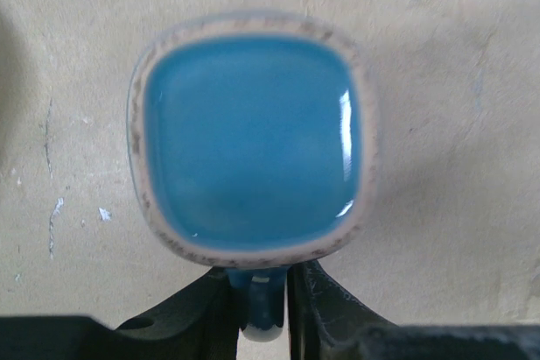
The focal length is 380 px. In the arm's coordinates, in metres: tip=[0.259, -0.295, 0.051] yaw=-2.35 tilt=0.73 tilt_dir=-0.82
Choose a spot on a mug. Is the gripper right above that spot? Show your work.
Mug: at (254, 144)
Spot straight below the gripper: (272, 251)
Offset right in the image ≈ -0.004 m
Offset up in the image ≈ 0.041 m
Image right, in the arm's axes = (cos(yaw), sin(yaw)) = (cos(-2.35), sin(-2.35)) = (-0.703, -0.711)
Image up, in the arm's axes = (-sin(yaw), cos(yaw)) = (0.711, -0.703)
Move = offset right × image right + offset up × image up = -0.004 × (-0.703, -0.711) + 0.041 × (0.711, -0.703) = (0.032, -0.026) m
Goal = tip + move = (0.259, -0.295) + (0.032, -0.026) = (0.291, -0.321) m
Distance to move = √(0.032² + (-0.026)²) = 0.041 m
Lined up (within 0.02 m)? 0.041 ≥ 0.02, so no
